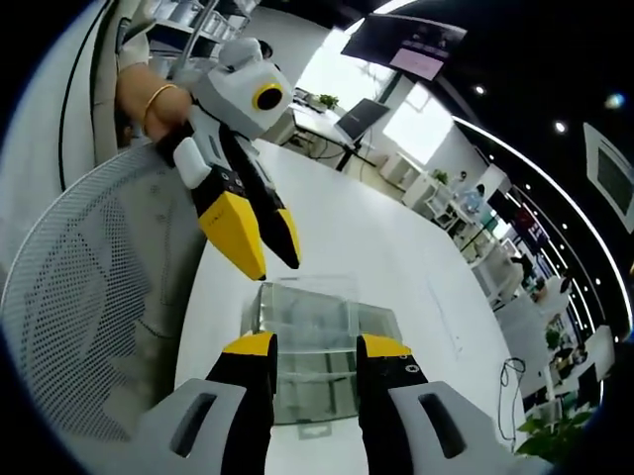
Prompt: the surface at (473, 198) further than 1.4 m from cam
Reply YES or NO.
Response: YES

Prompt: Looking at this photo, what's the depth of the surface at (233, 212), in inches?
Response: The camera is 4.0 in from the surface at (233, 212).

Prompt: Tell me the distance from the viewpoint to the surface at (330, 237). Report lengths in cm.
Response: Looks like 45.5 cm.

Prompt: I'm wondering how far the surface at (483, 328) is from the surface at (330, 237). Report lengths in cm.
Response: The distance is about 69.9 cm.

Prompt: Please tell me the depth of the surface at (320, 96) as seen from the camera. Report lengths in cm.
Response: Looks like 270.7 cm.

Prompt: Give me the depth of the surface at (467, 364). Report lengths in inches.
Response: 14.6 in.

